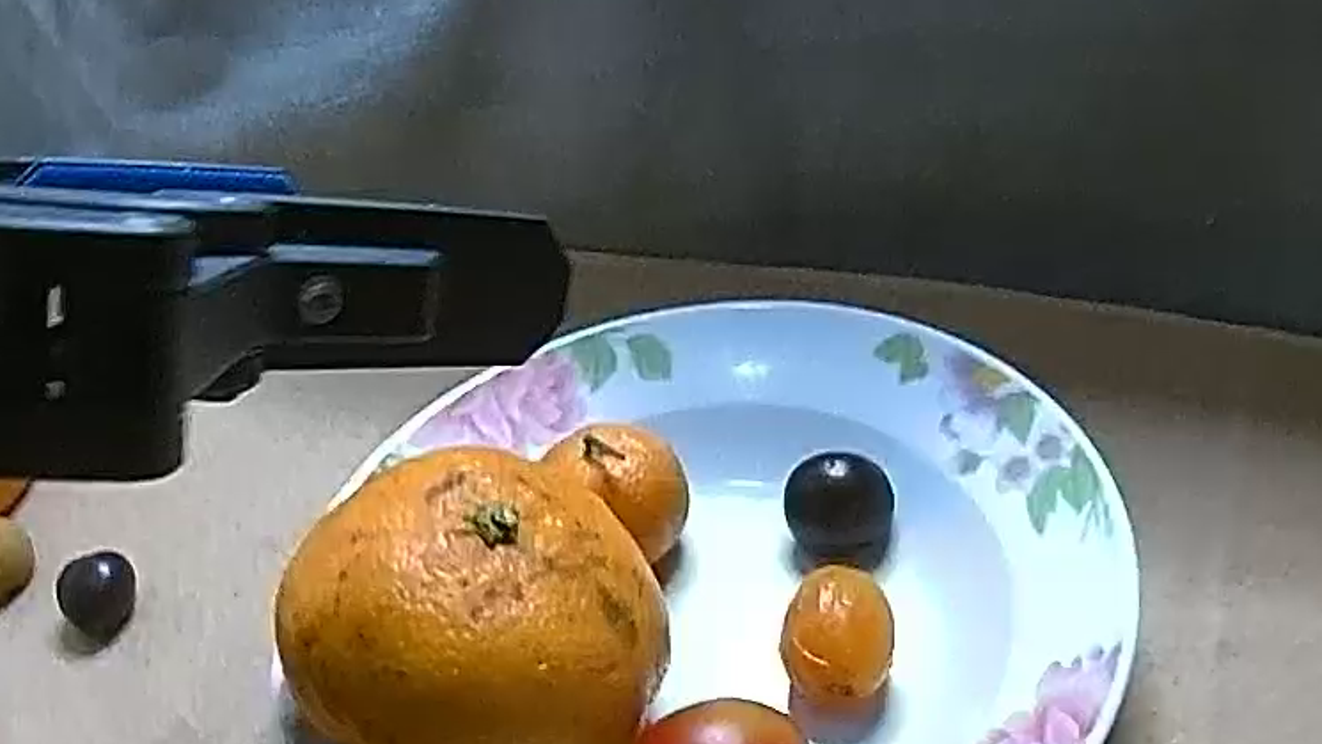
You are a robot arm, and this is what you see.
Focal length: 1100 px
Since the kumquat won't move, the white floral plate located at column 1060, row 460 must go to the left in the image to meet it.
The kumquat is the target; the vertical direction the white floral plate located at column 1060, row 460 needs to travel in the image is down.
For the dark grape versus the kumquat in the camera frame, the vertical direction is up.
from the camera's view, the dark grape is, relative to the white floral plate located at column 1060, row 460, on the left.
